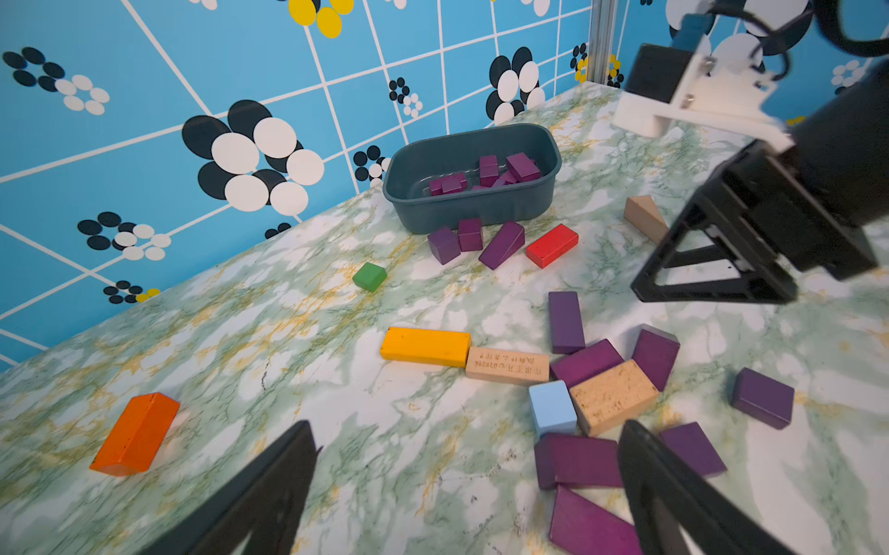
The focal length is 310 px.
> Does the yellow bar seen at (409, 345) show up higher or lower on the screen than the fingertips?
higher
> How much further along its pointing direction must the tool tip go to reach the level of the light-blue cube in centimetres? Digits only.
11.1
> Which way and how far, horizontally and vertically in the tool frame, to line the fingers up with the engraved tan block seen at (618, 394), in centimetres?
12.4 right; 10.9 down
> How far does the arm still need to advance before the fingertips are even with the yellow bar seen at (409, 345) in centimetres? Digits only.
18.4
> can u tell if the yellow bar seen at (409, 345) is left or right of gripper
left
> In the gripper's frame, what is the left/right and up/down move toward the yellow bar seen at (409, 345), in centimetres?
5.1 left; 12.8 down
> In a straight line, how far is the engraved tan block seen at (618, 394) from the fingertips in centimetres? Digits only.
19.9
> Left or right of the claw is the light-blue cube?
right
